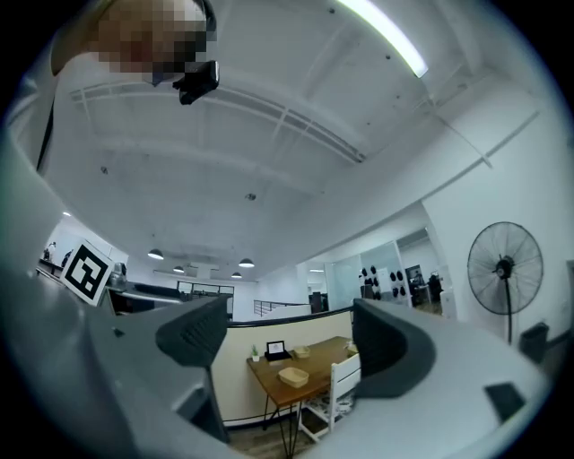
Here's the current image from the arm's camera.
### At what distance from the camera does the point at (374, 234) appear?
144.4 in

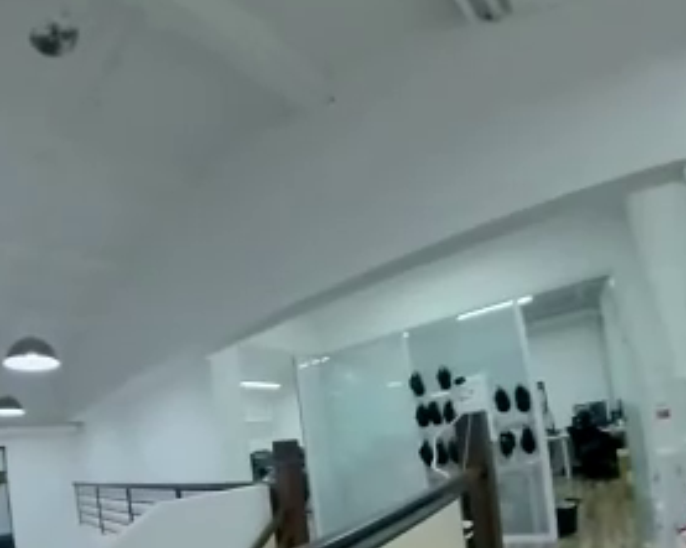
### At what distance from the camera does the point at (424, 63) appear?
90.3 in

